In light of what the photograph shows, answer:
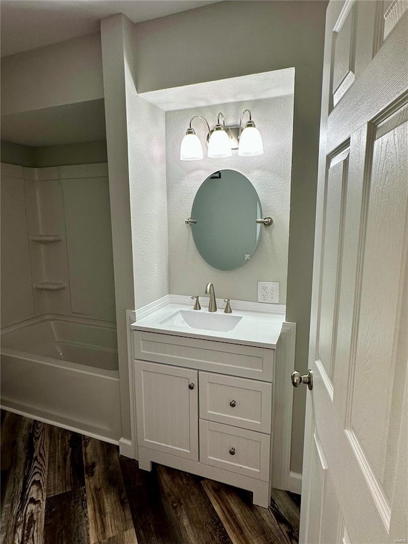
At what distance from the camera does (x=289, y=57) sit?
1.50 metres

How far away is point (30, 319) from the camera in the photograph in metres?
3.09

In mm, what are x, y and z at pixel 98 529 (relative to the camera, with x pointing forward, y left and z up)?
(1562, 510, -1245)

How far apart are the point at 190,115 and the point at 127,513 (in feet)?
7.57

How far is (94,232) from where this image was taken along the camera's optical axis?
115 inches

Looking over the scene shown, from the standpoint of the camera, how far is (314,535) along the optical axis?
96 centimetres

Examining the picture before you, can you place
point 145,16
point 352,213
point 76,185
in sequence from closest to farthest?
1. point 352,213
2. point 145,16
3. point 76,185

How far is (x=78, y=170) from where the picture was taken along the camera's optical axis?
113 inches

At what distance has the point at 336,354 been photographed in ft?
2.51

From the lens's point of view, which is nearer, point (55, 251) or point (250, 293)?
point (250, 293)

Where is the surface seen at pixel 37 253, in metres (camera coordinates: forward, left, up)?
(3.15, 1.63, 0.18)

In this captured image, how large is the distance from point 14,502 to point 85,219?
6.84ft

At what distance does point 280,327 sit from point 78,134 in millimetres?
2160

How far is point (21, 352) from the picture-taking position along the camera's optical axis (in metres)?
2.44

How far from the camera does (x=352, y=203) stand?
670 millimetres

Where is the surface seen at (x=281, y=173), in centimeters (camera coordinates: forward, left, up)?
(193, -46, 59)

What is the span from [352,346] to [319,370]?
1.03ft

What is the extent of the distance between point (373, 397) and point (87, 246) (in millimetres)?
2815

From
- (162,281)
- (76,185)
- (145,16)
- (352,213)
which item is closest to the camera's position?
(352,213)

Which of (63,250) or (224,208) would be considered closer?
(224,208)

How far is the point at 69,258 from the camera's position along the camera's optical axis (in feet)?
10.0

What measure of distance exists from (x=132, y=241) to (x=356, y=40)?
1.41m

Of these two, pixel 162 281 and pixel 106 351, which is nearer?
pixel 162 281
